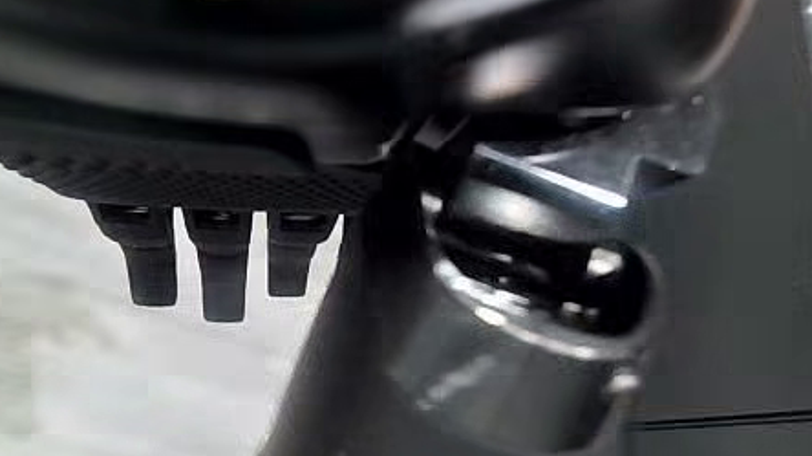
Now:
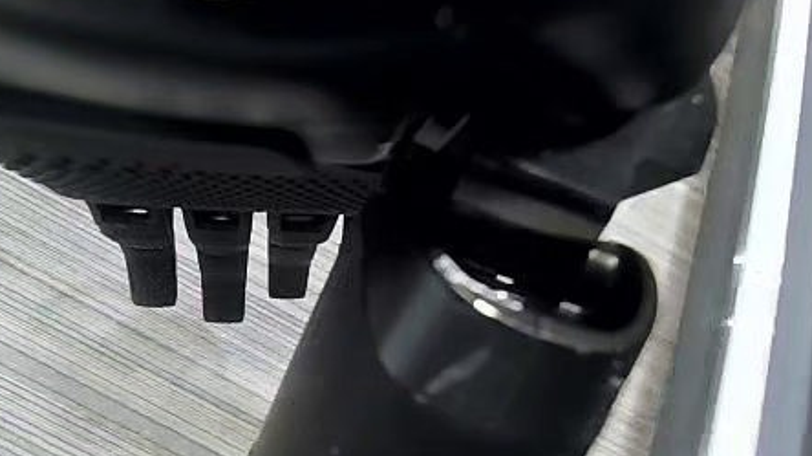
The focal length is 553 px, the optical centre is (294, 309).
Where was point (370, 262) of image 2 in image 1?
on the gripper
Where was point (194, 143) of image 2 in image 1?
on the gripper
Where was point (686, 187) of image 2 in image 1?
hidden
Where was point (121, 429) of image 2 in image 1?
out of view
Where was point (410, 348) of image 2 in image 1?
on the gripper
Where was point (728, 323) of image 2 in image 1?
hidden
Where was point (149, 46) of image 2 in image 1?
on the gripper
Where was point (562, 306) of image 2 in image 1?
on the gripper
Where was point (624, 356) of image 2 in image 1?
on the gripper
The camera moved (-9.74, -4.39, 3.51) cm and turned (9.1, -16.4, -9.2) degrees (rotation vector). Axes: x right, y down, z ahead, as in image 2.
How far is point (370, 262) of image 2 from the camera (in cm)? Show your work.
In image 1: it moves with the camera, so can't triangulate
Depth by eye ≈ 6.4 cm
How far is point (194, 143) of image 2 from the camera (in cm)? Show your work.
In image 1: it moves with the camera, so can't triangulate
Depth by eye ≈ 6.0 cm
